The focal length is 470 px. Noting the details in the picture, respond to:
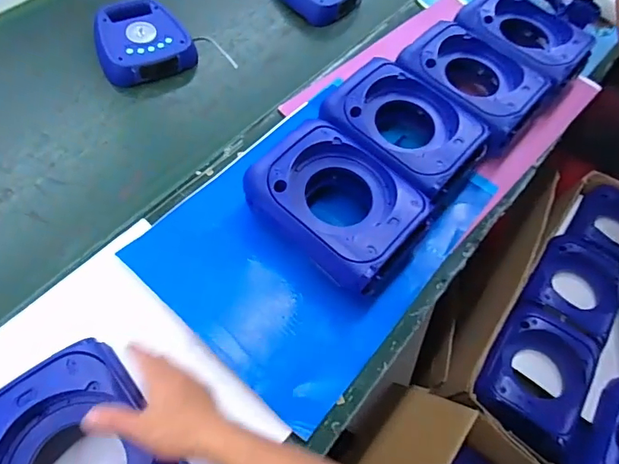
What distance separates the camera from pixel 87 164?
69.5 cm

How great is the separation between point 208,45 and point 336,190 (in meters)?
0.377

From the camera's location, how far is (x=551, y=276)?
1041mm

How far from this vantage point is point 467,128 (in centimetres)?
70.2

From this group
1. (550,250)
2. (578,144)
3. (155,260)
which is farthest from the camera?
(578,144)

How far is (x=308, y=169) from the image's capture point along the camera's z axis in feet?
2.127

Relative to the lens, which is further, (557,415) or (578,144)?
(578,144)

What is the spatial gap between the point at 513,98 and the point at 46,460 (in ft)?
2.640

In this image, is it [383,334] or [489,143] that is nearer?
[383,334]

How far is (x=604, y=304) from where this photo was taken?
39.56 inches

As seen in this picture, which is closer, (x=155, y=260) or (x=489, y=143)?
(x=155, y=260)

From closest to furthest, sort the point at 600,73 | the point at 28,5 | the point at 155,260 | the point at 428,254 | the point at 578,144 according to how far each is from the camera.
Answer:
the point at 155,260, the point at 428,254, the point at 28,5, the point at 600,73, the point at 578,144

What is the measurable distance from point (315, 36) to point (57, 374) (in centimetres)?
73.9

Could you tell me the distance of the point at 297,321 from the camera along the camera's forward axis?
0.649 metres

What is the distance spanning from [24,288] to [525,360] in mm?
856

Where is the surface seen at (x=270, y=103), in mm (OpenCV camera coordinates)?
(-69, -224, 801)

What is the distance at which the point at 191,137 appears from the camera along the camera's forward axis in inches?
29.83

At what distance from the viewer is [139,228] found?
64.6 cm

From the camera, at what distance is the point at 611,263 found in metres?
1.017

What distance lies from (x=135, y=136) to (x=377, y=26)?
1.685ft

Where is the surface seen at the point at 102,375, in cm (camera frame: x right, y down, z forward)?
(-21.7, 15.0, 48.4)

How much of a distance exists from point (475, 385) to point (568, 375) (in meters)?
0.171

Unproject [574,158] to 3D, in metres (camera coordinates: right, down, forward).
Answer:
(0.655, -0.186, 1.216)
